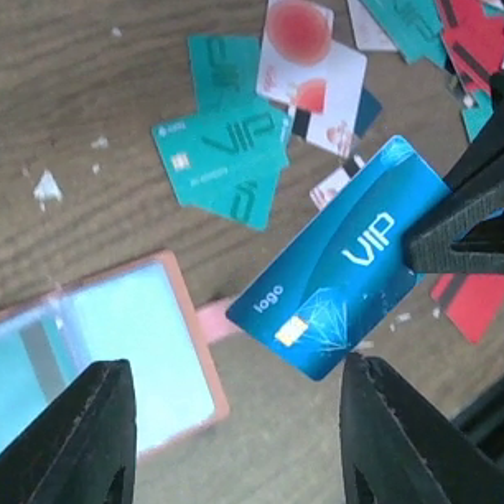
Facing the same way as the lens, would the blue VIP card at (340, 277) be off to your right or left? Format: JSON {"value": "right"}
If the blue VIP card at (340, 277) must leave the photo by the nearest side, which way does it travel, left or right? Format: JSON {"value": "right"}
